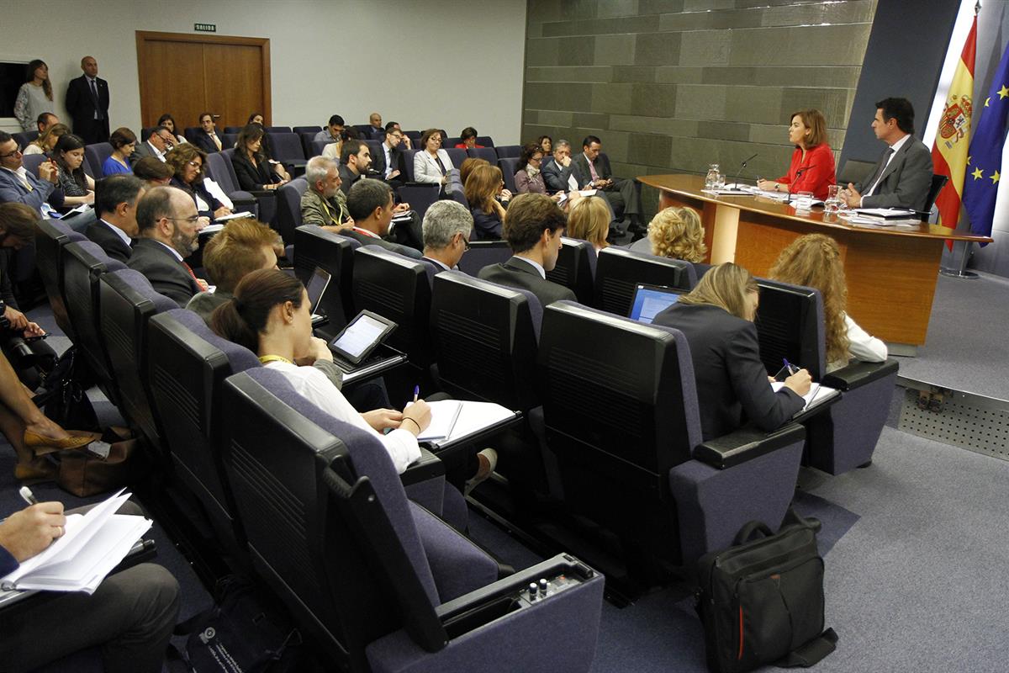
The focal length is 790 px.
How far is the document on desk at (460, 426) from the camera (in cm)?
223.6
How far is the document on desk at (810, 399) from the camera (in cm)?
273.8
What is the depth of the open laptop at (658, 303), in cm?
304.9
